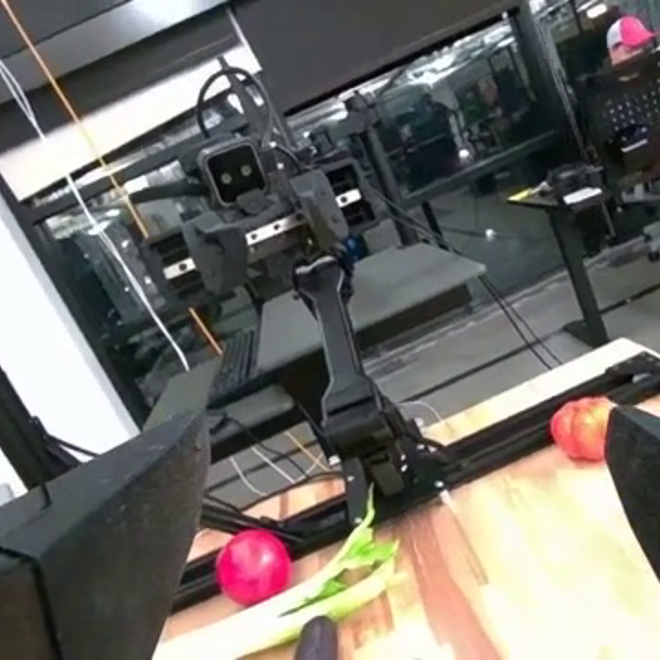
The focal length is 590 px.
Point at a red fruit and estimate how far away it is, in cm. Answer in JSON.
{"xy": [252, 567], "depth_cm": 64.7}
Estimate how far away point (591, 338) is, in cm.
290.4
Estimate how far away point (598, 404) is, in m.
0.667
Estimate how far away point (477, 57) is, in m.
3.420
